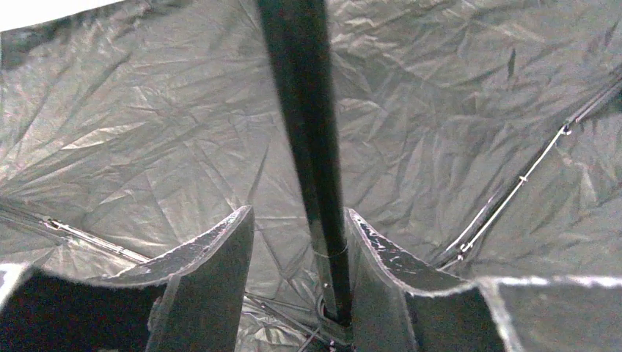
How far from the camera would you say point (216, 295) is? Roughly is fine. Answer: about 9 centimeters
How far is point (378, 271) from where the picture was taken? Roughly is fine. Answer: about 8 centimeters
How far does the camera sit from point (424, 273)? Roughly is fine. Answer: about 8 centimeters
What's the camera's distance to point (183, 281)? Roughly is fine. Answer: about 7 centimeters
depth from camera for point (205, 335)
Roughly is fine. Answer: about 8 centimeters
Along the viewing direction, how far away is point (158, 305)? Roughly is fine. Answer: about 6 centimeters
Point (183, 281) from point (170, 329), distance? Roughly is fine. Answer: about 1 centimeter
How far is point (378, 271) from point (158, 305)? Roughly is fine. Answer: about 5 centimeters
